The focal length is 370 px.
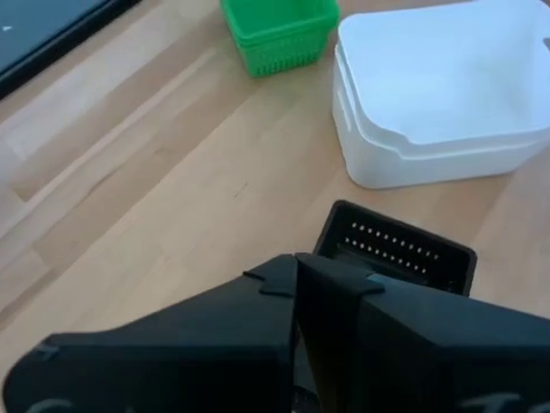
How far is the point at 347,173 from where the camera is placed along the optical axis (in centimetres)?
42.3

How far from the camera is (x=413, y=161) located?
34.8cm

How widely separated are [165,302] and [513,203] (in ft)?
1.236

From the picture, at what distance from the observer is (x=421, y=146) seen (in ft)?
1.073

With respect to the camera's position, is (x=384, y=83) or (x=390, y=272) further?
(x=384, y=83)

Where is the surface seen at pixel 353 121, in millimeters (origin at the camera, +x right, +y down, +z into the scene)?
(73, -80, 351)

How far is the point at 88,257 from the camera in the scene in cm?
36.2

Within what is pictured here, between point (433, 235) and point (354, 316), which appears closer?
point (354, 316)

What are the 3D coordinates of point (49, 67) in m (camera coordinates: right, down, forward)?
(-0.303, -0.187, 0.481)

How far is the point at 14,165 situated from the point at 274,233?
0.306 meters

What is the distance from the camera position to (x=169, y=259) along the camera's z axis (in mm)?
367

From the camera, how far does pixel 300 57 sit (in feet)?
1.543

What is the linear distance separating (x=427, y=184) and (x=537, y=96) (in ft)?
0.447

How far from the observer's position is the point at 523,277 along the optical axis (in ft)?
1.225

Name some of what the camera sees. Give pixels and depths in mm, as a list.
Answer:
- black basket (397, 246): 320 mm

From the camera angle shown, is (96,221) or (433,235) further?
(96,221)

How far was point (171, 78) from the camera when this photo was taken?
18.93 inches

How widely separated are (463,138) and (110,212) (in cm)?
34.7
